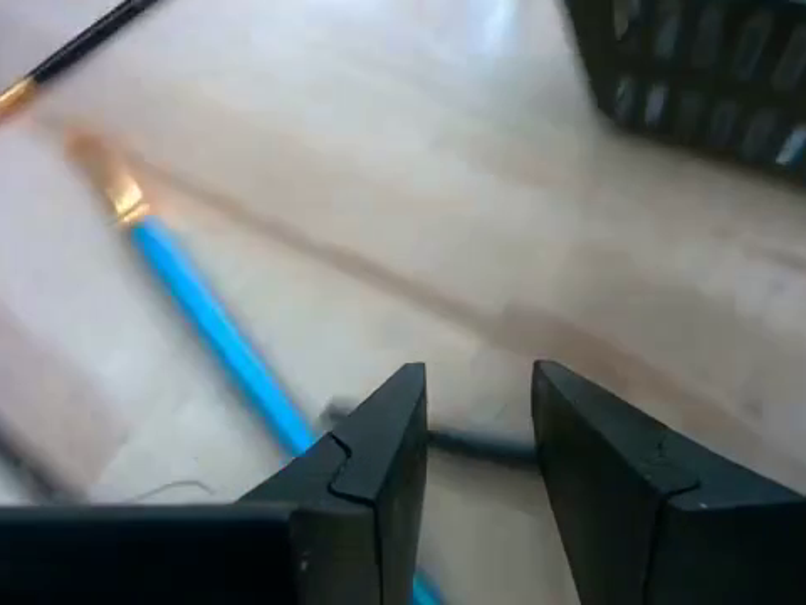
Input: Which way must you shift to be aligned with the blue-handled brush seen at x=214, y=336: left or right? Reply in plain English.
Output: The blue-handled brush seen at x=214, y=336 lies to the gripper's left.
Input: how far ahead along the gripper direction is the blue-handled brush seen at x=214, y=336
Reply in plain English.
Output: The forward offset of the blue-handled brush seen at x=214, y=336 from the gripper's fingertips along the tool axis is 3.0 centimetres.
